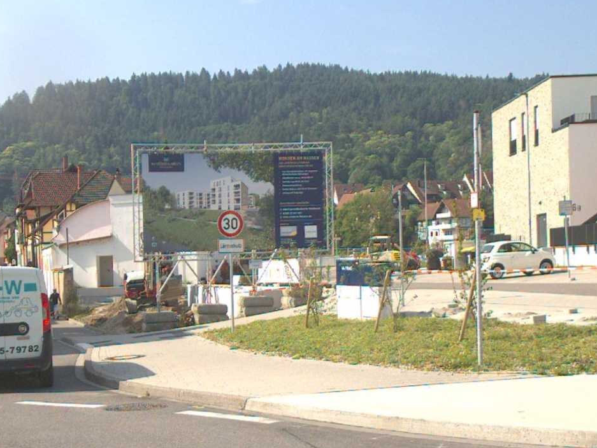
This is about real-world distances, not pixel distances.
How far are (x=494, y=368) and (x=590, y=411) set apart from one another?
3516mm

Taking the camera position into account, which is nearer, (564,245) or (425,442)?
(425,442)

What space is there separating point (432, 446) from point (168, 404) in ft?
14.2

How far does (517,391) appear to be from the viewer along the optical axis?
1147cm

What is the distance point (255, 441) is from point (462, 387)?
11.3 ft

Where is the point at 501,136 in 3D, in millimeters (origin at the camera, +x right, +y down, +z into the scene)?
(14737, -6019, 76967)

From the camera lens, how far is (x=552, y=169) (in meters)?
64.8

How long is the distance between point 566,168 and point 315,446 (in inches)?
2166

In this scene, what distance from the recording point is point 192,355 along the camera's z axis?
683 inches

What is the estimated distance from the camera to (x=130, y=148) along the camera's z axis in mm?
32441

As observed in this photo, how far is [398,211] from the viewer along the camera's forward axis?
25.6m

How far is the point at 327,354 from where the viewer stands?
15.6 meters

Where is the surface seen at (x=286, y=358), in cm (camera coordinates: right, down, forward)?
(-18, 194, 1555)

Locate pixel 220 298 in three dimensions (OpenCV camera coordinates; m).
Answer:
(-3.00, 2.73, 39.42)

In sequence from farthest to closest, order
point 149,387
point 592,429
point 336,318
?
point 336,318 > point 149,387 > point 592,429

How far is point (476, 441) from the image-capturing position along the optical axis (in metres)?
9.30

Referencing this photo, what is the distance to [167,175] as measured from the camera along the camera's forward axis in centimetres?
3294

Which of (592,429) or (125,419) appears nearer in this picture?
(592,429)

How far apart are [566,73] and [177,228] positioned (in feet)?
126

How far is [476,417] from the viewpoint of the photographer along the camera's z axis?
983cm

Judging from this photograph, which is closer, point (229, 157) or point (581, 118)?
point (229, 157)

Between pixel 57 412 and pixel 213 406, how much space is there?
1846 millimetres

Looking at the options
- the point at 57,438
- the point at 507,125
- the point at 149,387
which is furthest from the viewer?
the point at 507,125
